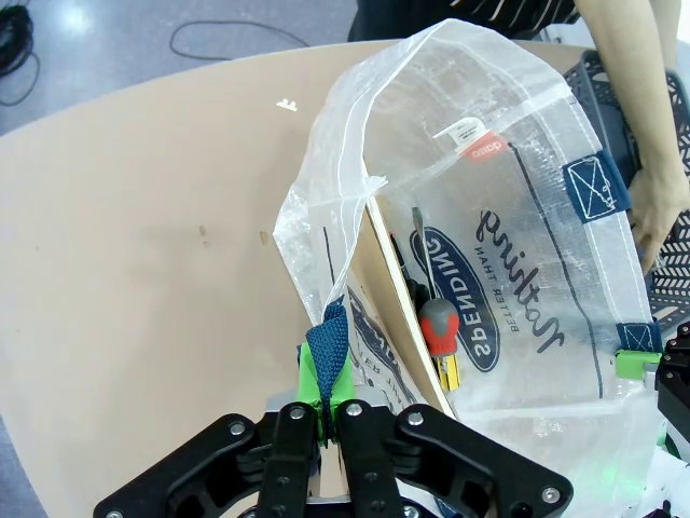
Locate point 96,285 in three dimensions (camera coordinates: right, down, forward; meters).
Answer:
(-0.248, 0.021, 0.337)

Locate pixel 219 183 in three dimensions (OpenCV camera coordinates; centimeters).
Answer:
(-12.1, -7.8, 36.0)

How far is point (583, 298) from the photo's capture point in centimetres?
23.4

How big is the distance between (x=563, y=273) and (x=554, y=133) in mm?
96

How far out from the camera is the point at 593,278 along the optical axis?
22.1cm

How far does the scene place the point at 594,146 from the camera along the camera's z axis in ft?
0.606

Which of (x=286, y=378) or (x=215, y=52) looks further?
(x=215, y=52)

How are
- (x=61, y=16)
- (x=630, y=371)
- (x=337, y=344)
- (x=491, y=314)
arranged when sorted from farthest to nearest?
(x=61, y=16)
(x=491, y=314)
(x=630, y=371)
(x=337, y=344)

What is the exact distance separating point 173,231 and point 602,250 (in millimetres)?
358

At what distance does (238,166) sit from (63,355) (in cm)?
27.3

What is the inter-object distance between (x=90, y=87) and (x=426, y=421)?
1.572 meters

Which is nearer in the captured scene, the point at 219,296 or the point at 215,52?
the point at 219,296

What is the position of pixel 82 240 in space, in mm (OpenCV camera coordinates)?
(-266, -25, 335)

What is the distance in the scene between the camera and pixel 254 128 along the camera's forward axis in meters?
0.367

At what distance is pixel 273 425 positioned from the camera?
103mm

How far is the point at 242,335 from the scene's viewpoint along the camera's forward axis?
36.1cm

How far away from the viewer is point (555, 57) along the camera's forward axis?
0.433 meters

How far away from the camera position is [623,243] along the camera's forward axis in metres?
0.197

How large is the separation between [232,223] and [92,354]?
20.1cm

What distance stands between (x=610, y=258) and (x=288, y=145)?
0.300 meters

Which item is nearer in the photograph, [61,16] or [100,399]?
[100,399]

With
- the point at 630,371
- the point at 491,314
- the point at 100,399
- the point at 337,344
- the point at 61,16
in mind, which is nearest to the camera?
the point at 337,344

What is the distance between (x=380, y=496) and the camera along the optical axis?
0.073 metres
